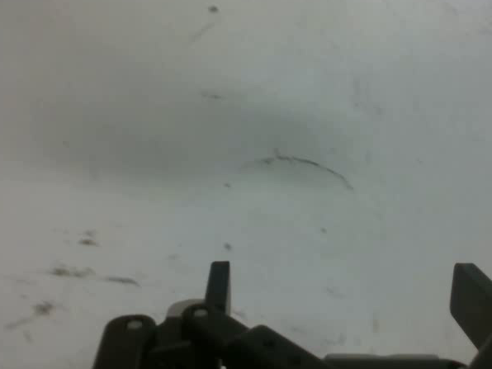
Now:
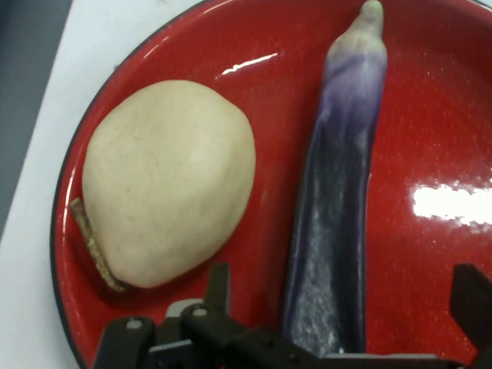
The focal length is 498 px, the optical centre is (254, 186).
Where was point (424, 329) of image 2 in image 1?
out of view
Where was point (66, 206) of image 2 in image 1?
out of view
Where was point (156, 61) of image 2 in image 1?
out of view
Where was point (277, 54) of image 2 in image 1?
out of view
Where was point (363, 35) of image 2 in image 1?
out of view
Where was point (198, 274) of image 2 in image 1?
out of view
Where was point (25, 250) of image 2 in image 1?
out of view
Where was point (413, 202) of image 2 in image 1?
out of view
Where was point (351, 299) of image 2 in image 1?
out of view
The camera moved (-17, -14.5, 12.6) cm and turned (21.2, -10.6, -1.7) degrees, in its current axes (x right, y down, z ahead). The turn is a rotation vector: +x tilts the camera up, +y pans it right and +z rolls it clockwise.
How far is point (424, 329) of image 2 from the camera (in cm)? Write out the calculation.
Same point in image 1: out of view, so can't triangulate
Estimated depth ≈ 22.4 cm
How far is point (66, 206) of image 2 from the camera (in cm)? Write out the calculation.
Same point in image 1: out of view, so can't triangulate
Estimated depth ≈ 21.9 cm
